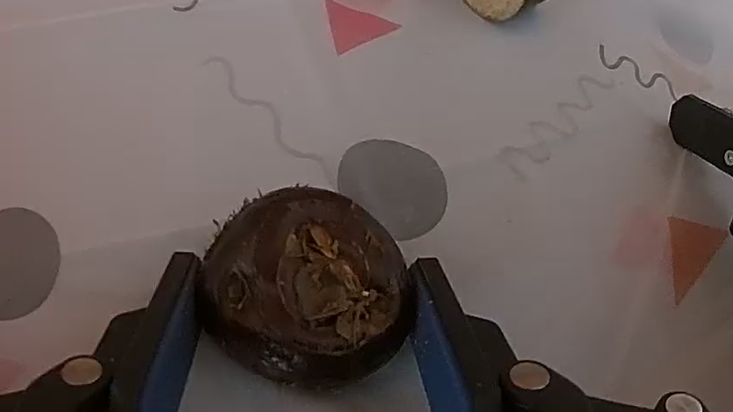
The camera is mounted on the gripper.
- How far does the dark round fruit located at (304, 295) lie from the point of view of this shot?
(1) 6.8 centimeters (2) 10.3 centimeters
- 2
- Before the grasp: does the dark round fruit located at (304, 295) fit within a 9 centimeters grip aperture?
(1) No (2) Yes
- 2
